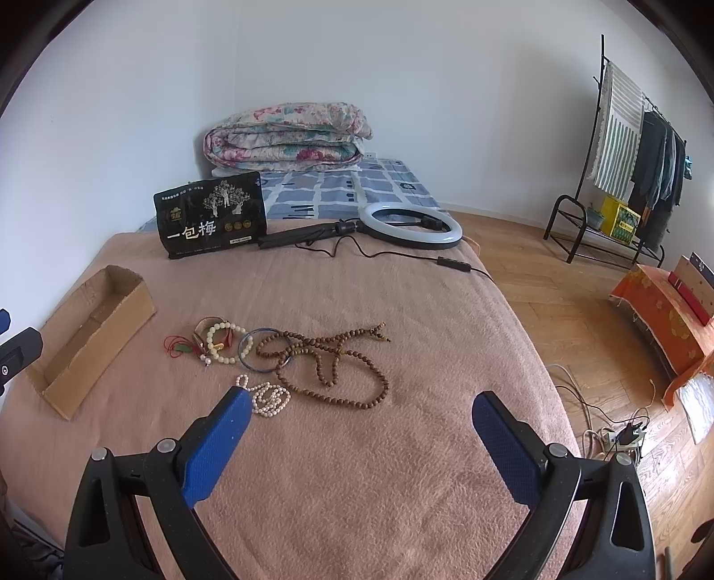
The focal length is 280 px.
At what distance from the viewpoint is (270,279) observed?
447 mm

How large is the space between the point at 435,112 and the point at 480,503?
1.759 meters

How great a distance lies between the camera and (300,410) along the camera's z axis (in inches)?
10.85

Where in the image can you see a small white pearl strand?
(268, 397)

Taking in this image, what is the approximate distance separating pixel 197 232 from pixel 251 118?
771mm

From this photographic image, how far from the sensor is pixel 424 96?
1.207 meters

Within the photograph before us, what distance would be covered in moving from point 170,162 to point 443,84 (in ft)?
4.865

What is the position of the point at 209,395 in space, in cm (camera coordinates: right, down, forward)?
(-17.3, 9.9, 27.4)

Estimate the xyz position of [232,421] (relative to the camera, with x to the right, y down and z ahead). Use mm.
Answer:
(-48, 42, 90)

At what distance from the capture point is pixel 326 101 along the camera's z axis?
4.040 feet

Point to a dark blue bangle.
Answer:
(259,350)

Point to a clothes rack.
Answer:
[625,156]

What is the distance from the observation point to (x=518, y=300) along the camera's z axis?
1.025 m

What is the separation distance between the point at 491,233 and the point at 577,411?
1.200m

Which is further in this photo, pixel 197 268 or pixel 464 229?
pixel 464 229

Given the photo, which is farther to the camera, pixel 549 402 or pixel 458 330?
pixel 458 330

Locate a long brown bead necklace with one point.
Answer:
(333, 368)

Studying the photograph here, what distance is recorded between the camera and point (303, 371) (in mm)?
313

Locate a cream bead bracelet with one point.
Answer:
(223, 344)

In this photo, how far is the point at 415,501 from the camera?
207 mm

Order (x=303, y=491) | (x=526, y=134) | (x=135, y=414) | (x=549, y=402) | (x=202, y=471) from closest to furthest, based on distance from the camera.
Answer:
(x=202, y=471) < (x=303, y=491) < (x=135, y=414) < (x=549, y=402) < (x=526, y=134)

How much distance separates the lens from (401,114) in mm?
1292
